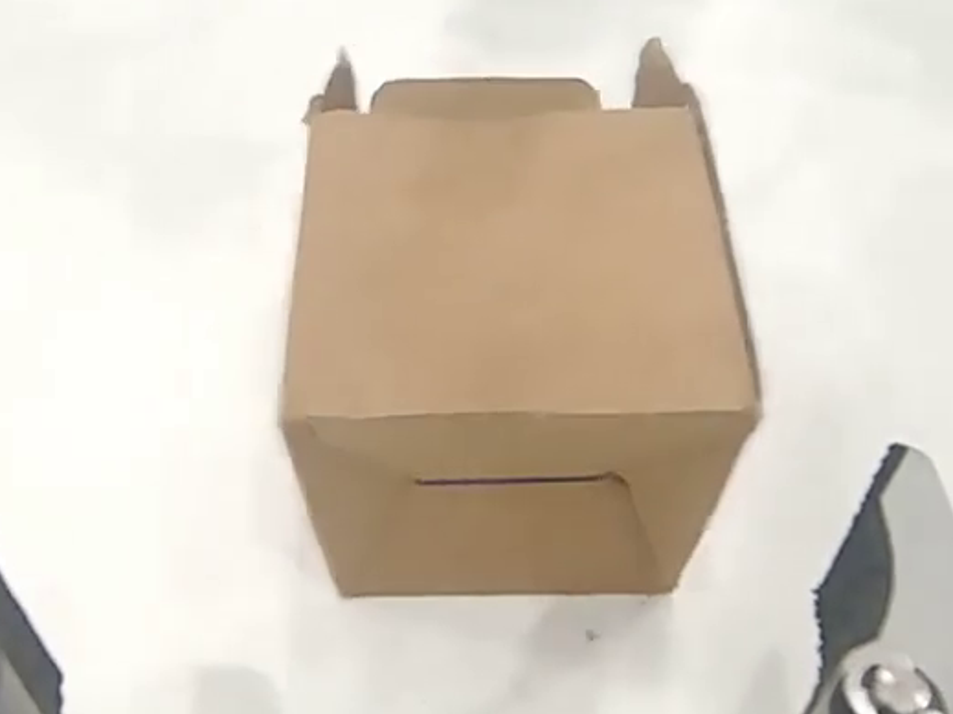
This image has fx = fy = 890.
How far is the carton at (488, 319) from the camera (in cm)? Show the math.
True span ~ 8.0 cm
Opposite edges: (286, 321), (747, 318)
Span in the image = sqrt((747 - 286)**2 + (321 - 318)**2) = 461 px
Distance = focal length * true span / span in the image = 890 * 8.0 / 461 = 15.4 cm
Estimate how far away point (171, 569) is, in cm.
21.8
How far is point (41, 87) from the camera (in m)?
0.326
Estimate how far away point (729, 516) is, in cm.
21.8
